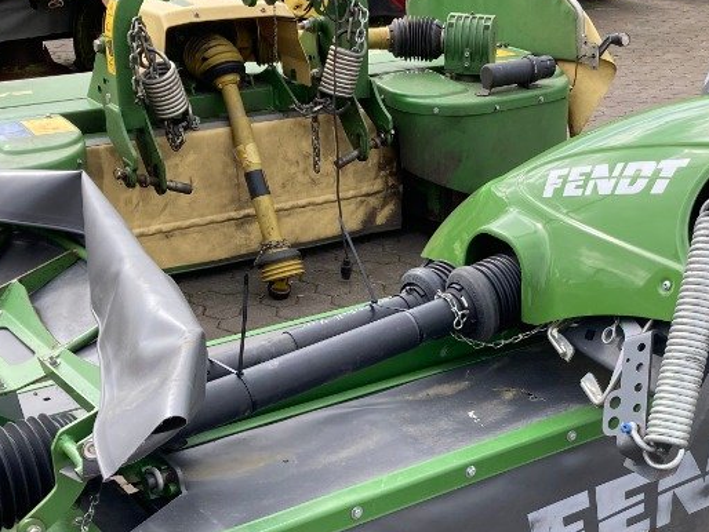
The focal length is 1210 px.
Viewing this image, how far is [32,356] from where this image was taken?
2.83 meters

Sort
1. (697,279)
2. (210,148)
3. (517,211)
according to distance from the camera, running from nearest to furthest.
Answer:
1. (697,279)
2. (517,211)
3. (210,148)

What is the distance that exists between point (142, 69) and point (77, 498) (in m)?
2.43

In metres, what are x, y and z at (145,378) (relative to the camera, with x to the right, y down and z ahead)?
(-0.35, 0.19, 2.03)

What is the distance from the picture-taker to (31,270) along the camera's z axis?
3.14 m

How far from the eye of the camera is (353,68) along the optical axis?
4746 millimetres

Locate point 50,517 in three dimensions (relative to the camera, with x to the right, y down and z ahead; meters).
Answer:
(-0.53, 0.44, 2.13)

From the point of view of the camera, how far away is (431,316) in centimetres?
282

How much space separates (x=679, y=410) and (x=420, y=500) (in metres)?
0.56

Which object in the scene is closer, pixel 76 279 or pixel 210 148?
pixel 76 279

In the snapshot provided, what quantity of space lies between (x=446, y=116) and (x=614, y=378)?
268cm

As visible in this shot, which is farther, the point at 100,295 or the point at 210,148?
the point at 210,148

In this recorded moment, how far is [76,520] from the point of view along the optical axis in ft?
7.41

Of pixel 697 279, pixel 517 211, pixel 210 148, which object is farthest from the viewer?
pixel 210 148

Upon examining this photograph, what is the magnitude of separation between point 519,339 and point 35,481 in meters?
1.26

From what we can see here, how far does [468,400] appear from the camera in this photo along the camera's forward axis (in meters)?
2.86

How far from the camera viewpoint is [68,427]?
7.15ft

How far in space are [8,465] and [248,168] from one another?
8.28ft

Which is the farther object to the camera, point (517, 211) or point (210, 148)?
point (210, 148)

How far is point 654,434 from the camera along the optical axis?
2.28m

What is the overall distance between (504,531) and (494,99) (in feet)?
8.98

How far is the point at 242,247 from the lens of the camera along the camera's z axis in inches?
198

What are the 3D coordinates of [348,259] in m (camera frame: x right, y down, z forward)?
(-0.02, -0.02, 5.29)
